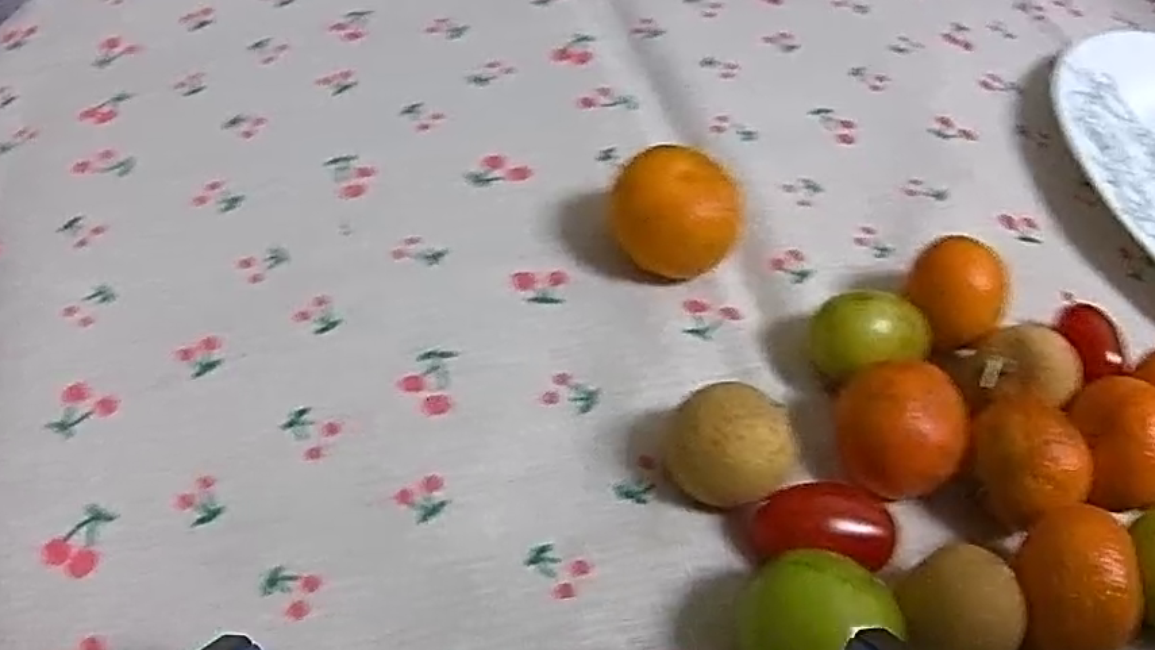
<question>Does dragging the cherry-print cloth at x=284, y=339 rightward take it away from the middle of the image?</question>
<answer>No.</answer>
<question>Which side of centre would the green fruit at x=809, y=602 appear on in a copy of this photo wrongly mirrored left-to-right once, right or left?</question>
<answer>Left.</answer>
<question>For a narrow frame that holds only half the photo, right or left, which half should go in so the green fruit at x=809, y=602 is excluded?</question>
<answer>Left.</answer>
